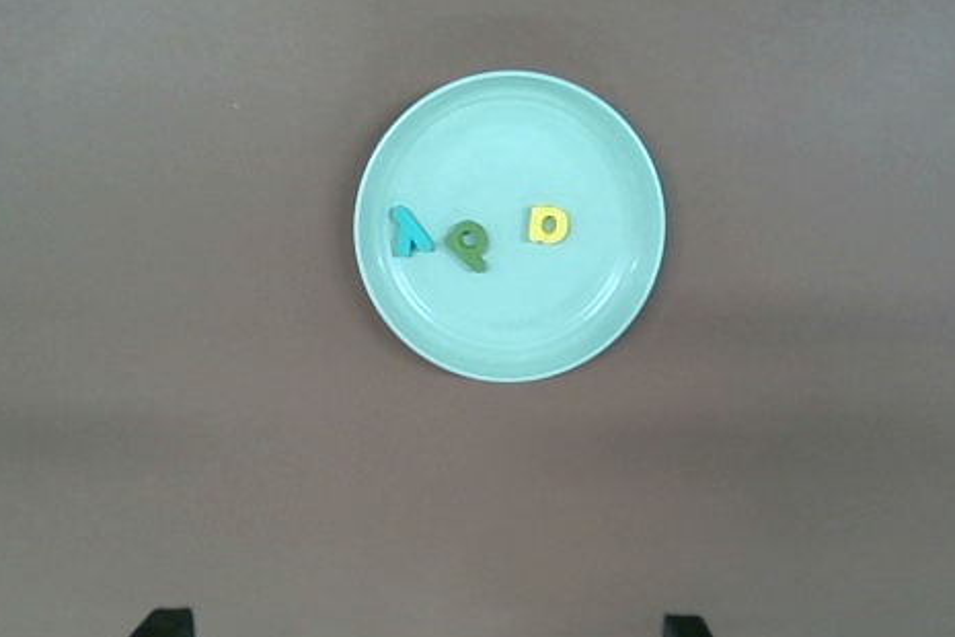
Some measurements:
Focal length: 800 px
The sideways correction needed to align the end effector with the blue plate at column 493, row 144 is two centimetres right.
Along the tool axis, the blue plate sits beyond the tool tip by thirty-seven centimetres.
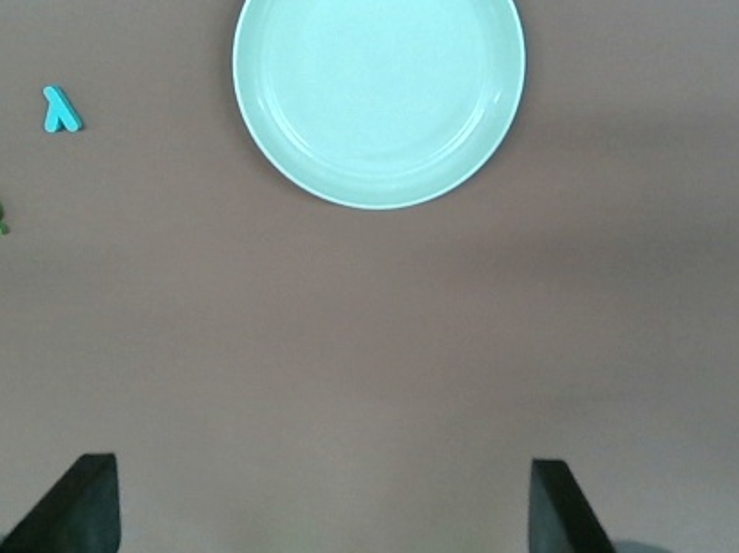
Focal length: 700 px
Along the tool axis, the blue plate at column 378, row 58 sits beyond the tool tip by thirty-five centimetres.
